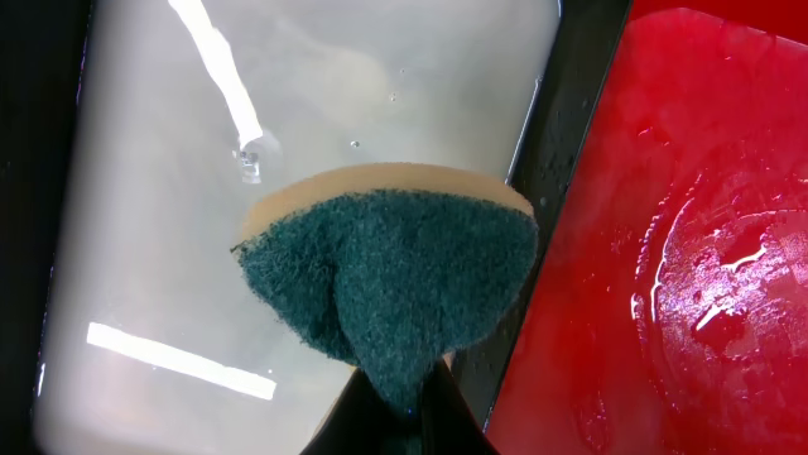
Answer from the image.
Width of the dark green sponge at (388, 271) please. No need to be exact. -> Approx. 4 cm
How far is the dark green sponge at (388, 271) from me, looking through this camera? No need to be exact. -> Approx. 7 cm
